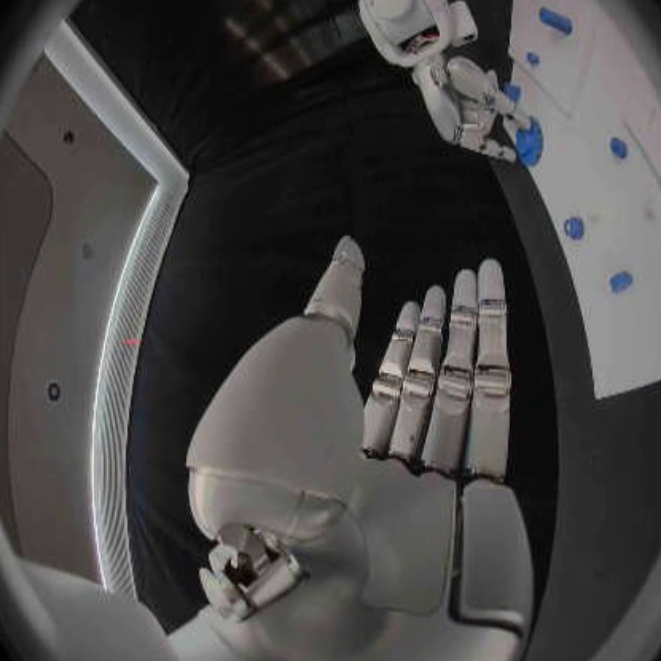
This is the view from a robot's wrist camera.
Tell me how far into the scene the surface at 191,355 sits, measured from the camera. Around 84.5 cm.
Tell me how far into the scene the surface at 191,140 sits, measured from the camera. Around 133.1 cm.
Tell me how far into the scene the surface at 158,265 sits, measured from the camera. Around 121.2 cm.
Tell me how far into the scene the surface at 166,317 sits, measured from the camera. Around 100.3 cm.
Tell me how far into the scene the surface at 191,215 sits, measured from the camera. Around 124.9 cm.
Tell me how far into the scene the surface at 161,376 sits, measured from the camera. Around 88.0 cm.
